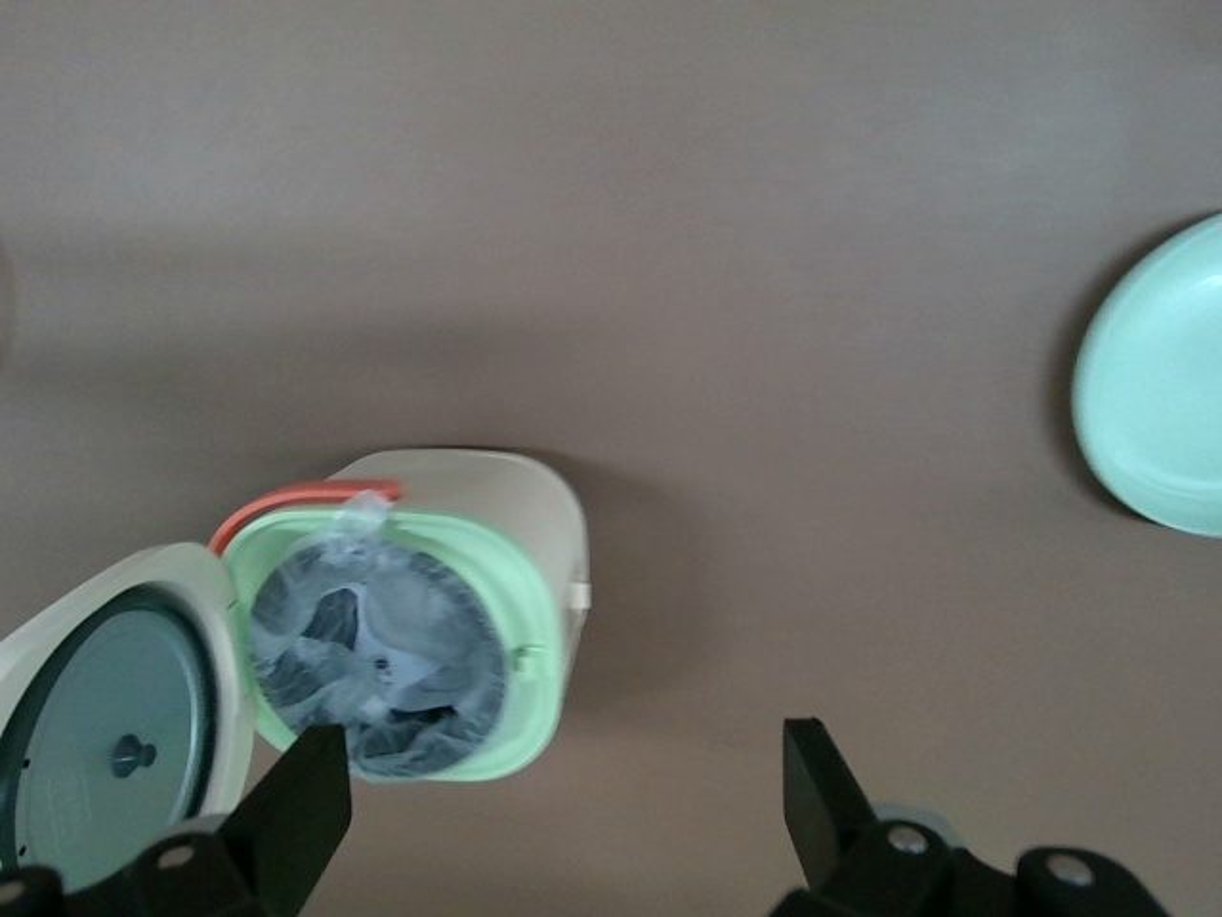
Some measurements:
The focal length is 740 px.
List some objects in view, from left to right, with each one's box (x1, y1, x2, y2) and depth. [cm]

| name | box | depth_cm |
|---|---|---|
| white trash can | [0, 449, 590, 888] | 36.1 |
| gray plastic bag | [250, 495, 506, 779] | 36.8 |
| turquoise plate | [1073, 216, 1222, 537] | 44.6 |

